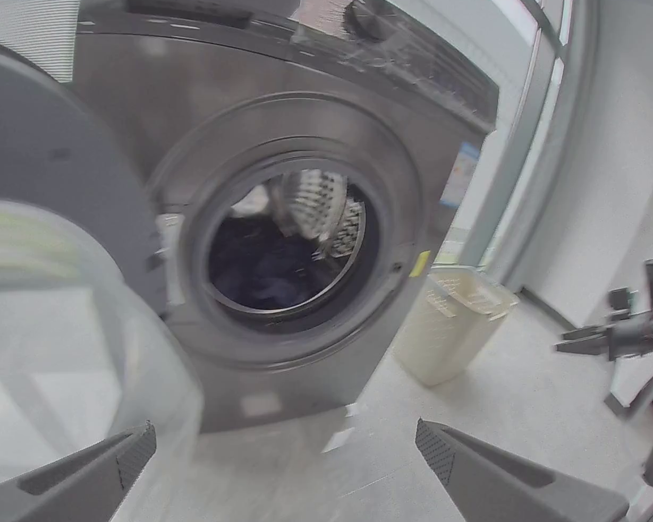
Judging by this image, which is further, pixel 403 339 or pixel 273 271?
pixel 403 339

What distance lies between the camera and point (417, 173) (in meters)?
0.418

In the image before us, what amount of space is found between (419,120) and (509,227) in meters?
2.034

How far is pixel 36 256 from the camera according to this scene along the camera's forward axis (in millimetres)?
104

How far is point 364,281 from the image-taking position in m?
0.506

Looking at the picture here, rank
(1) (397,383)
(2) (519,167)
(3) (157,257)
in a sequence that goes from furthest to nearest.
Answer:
(2) (519,167)
(1) (397,383)
(3) (157,257)

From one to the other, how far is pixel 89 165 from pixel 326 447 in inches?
28.89

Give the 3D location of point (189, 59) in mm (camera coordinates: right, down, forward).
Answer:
(-121, -197, 212)

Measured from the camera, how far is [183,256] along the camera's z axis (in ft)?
1.025

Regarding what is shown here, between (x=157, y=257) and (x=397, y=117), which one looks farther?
(x=397, y=117)

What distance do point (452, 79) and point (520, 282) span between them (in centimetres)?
230.1

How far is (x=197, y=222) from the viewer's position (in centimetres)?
30.3

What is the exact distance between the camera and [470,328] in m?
0.790

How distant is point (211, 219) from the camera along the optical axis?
30.7 centimetres

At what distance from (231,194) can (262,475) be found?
58.8cm

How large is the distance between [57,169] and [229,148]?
0.190m

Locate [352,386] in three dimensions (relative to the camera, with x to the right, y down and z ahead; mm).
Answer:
(75, 326, 682)

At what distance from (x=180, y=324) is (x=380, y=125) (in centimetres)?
39.3

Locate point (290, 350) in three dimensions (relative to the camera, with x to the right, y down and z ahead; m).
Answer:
(-0.065, 0.168, 0.496)

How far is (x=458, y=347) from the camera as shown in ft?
2.717

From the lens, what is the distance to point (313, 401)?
636 millimetres

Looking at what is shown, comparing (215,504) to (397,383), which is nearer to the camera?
(215,504)

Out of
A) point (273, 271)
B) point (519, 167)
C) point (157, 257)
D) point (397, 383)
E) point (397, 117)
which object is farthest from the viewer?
point (519, 167)
